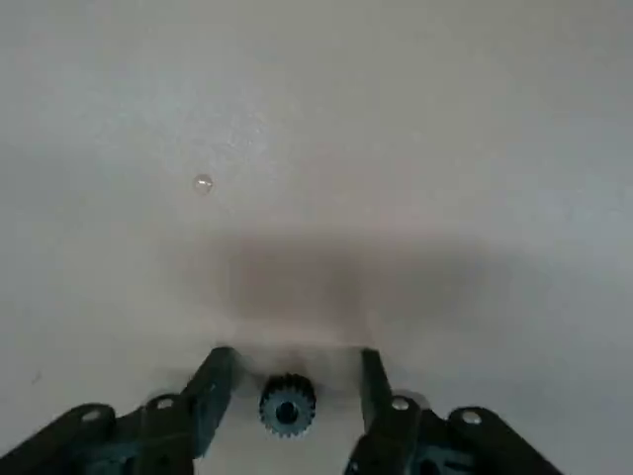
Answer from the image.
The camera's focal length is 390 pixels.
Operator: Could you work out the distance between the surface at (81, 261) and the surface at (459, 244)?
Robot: approximately 14.8 centimeters
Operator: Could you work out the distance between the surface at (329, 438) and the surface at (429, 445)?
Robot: approximately 7.2 centimeters
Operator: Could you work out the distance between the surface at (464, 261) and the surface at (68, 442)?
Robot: approximately 13.7 centimeters
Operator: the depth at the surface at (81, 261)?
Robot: approximately 14.9 centimeters
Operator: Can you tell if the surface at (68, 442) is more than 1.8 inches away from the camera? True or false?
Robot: true
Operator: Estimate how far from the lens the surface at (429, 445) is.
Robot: approximately 9.6 centimeters
